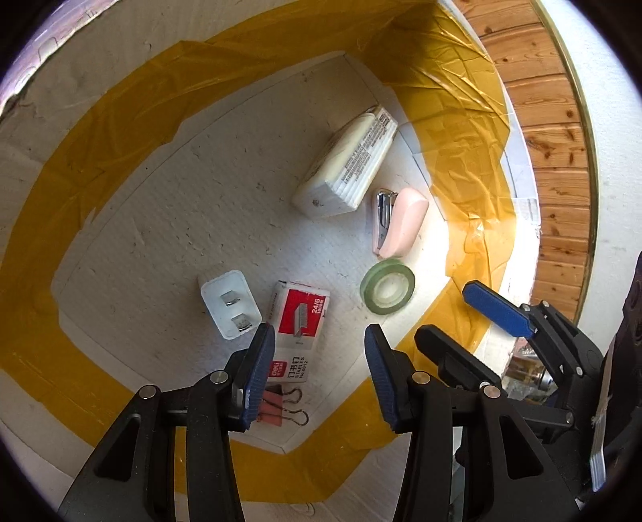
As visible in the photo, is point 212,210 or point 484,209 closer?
point 212,210

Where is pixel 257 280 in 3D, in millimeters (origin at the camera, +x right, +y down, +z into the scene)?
(-39, 10, 158)

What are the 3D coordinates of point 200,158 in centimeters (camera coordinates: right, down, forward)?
(-7.1, -6.5, 12.8)

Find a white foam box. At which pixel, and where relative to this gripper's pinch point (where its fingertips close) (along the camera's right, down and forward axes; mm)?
(120, 201), offset (-111, -71, -26)

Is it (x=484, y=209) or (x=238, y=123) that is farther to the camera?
(x=484, y=209)

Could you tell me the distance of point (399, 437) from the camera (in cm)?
13.7

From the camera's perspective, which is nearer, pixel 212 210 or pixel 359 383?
pixel 212 210

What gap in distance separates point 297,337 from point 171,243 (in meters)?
0.100

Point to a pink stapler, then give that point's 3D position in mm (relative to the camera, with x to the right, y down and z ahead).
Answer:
[397, 223], at (60, -32, 178)

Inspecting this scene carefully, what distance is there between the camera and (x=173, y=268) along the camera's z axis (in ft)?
0.424

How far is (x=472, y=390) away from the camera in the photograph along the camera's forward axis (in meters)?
0.085

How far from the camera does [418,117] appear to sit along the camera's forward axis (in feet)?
0.591

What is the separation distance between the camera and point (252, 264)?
0.155 meters

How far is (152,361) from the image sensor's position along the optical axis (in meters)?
0.125

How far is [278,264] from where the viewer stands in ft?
0.539

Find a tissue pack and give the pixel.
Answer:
(347,161)

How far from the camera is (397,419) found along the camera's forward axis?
0.209ft

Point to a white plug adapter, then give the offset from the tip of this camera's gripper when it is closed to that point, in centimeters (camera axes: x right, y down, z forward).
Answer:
[230,303], offset (-4.0, -1.7, -2.2)

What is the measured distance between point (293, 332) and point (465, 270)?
16.4cm

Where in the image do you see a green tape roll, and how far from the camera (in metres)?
[388,290], 0.214 metres

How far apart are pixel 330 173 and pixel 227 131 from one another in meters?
0.077

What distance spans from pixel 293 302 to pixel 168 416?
4.14 inches
